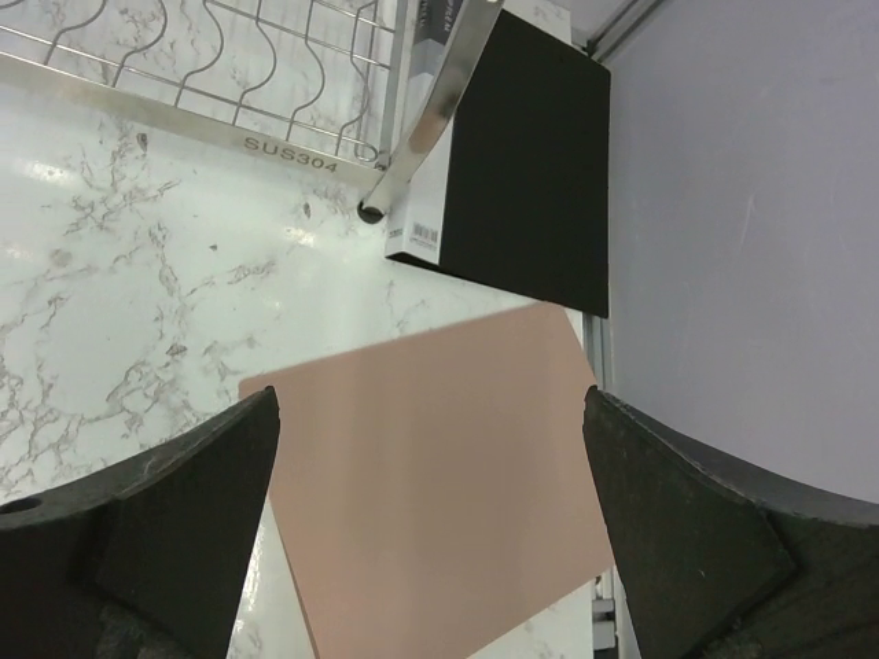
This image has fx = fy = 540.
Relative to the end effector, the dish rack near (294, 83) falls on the left.
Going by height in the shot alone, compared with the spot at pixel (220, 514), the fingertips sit higher.
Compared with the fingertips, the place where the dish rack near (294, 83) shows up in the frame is higher.
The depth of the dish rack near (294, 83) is 45.8 centimetres.
